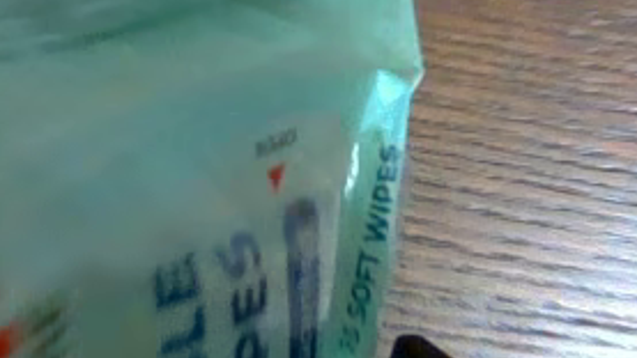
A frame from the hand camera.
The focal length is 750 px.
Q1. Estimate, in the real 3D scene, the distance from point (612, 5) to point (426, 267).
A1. around 4.0 centimeters

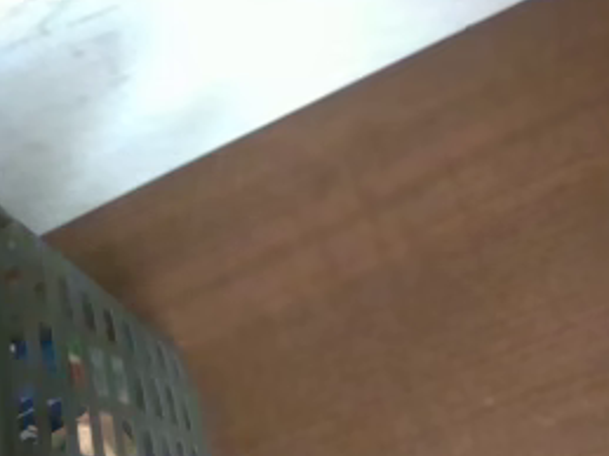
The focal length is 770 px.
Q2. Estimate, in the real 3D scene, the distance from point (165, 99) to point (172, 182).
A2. around 8.9 centimeters

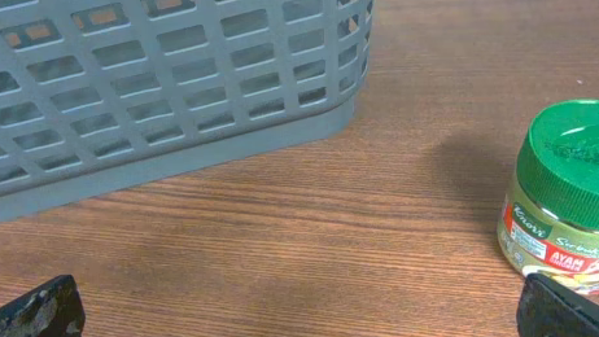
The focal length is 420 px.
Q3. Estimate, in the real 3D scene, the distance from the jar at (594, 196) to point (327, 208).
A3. around 15.8 centimeters

